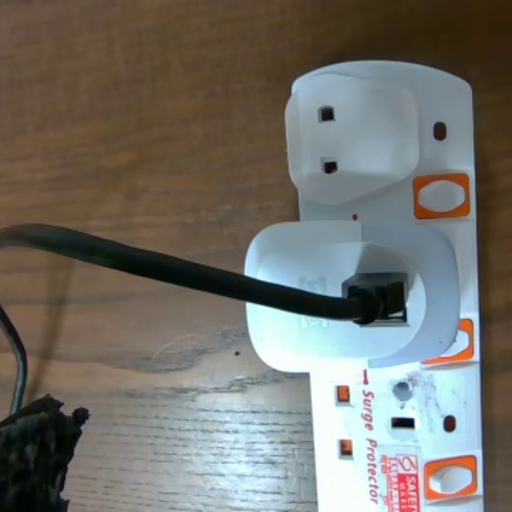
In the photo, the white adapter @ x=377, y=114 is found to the right of the gripper.
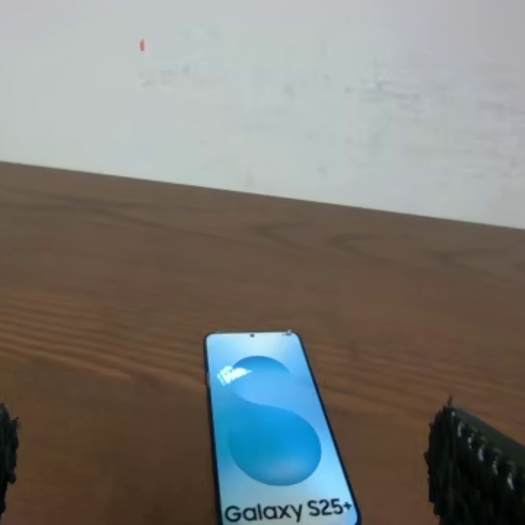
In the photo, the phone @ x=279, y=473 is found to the right of the gripper.
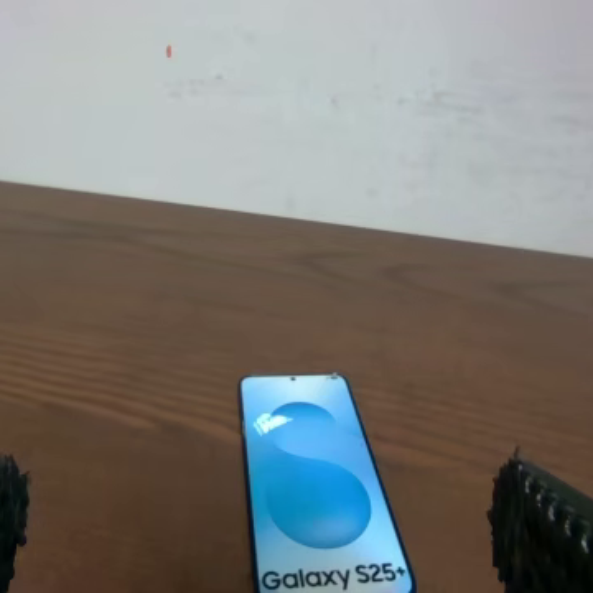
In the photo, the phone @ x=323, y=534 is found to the right of the gripper.
